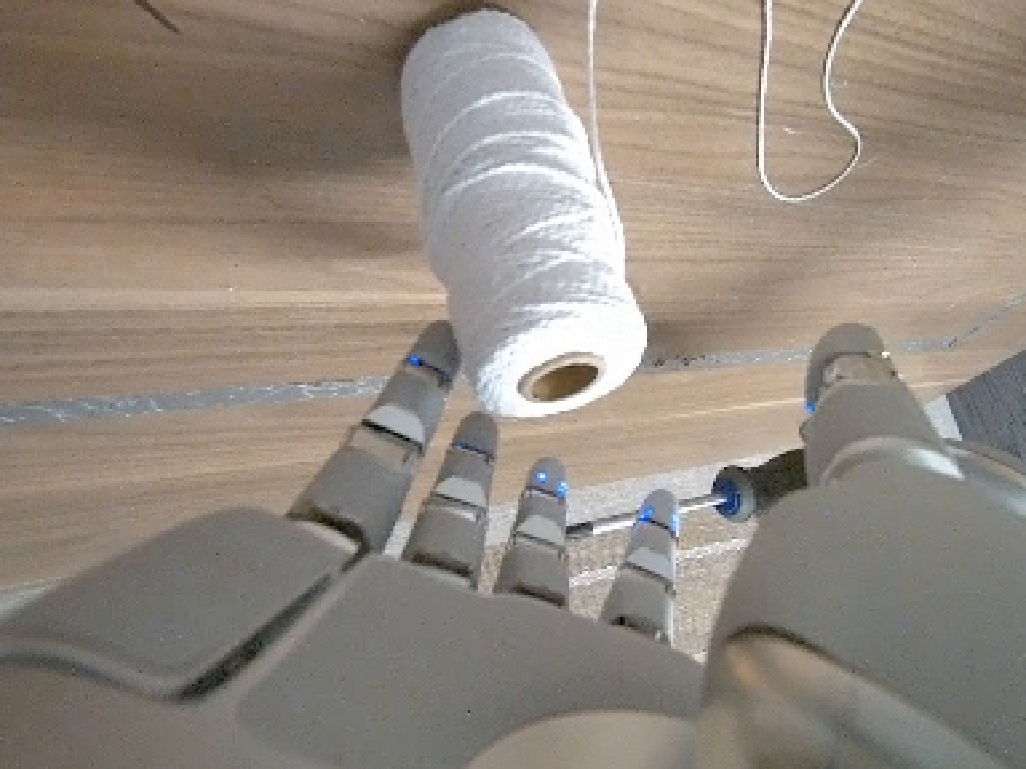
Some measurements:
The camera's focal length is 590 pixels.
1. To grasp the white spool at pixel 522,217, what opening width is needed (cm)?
The white spool at pixel 522,217: about 5 centimeters.
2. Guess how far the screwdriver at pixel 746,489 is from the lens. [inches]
Approximately 13 inches.
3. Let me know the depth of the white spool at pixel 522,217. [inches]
6 inches.
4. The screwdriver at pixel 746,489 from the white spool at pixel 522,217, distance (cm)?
Somewhere around 22 centimeters.
